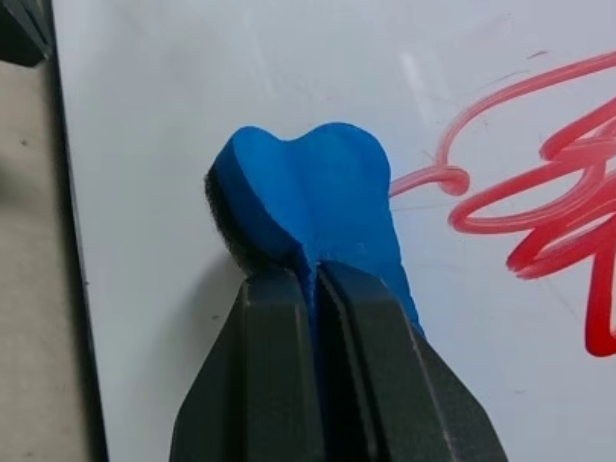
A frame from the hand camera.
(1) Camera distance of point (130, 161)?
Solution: Roughly 0.153 m.
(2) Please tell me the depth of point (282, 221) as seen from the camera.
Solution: Roughly 0.103 m.
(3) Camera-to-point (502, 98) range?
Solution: Roughly 0.120 m.
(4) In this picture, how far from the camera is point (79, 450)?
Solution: Roughly 0.132 m.
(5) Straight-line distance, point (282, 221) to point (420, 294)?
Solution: Roughly 0.031 m.
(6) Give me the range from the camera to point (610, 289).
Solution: Roughly 0.102 m.
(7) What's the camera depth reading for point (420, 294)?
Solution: Roughly 0.116 m.
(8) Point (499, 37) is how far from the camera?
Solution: Roughly 0.124 m.
